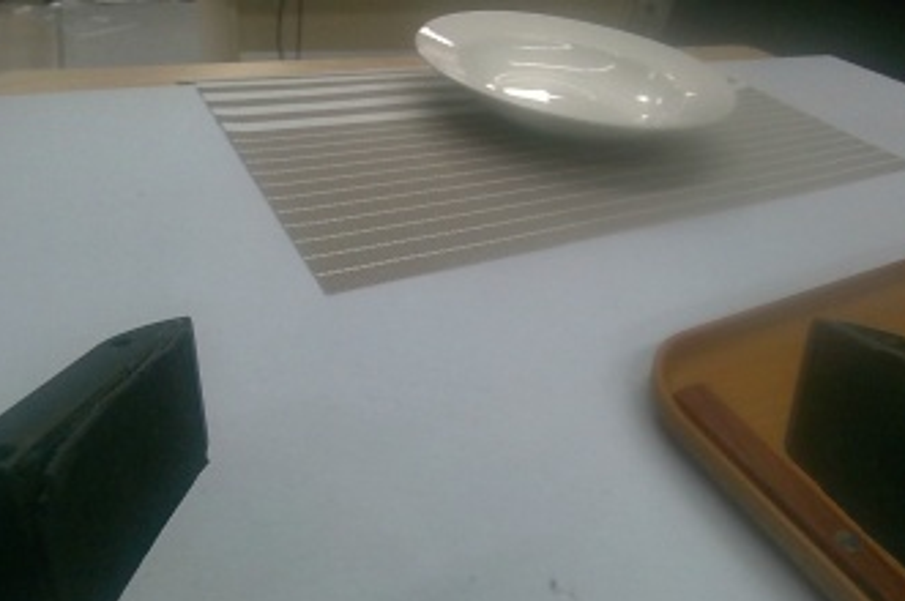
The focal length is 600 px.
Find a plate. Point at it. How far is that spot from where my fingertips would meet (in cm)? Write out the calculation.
Where the fingertips would meet: at (485, 338), depth ≈ 11.2 cm
Plate: at (578, 69), depth ≈ 45.1 cm
Forward = object depth − fingertip depth = 45.1 − 11.2 = 33.9 cm
Right of the fingertips ≈ 10.1 cm
Down from the fingertips ≈ -19.9 cm
Distance = √(forward² + right² + down²) = √(33.9² + 10.1² + (-19.9)²) = 40.6 cm
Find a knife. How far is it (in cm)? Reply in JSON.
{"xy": [810, 525], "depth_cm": 16.3}
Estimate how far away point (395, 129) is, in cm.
36.1
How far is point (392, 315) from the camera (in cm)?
23.2
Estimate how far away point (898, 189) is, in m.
0.395
